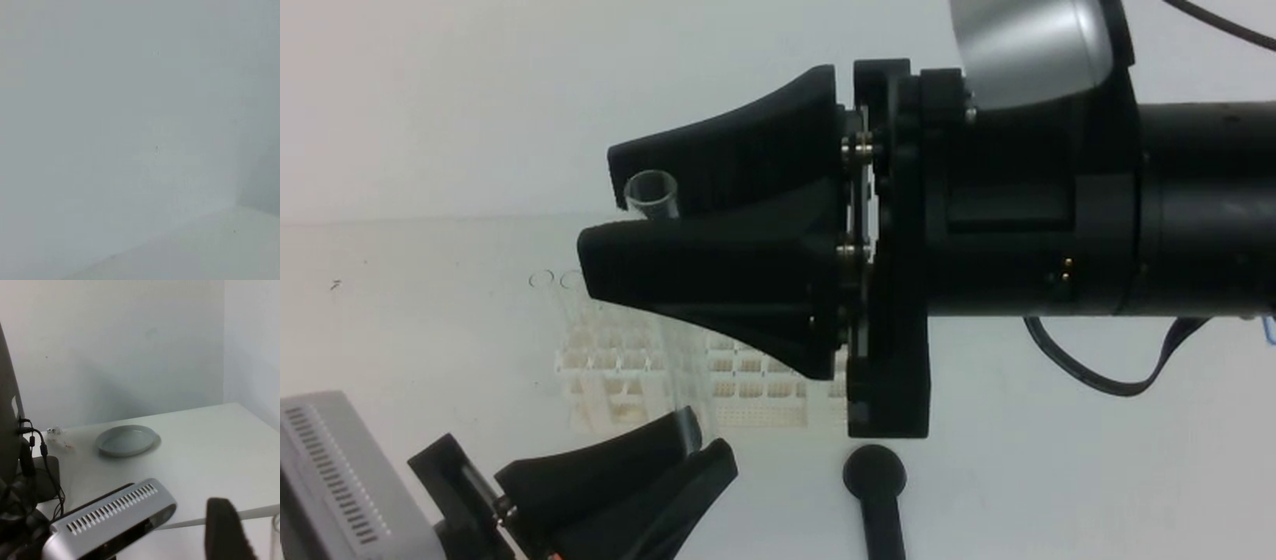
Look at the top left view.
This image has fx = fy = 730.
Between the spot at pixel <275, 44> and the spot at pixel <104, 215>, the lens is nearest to the spot at pixel <104, 215>.
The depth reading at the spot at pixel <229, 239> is 94 cm.
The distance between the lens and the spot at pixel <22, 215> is 72 cm.
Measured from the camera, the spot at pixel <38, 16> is 67 cm away.
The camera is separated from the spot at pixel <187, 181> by 93 cm.
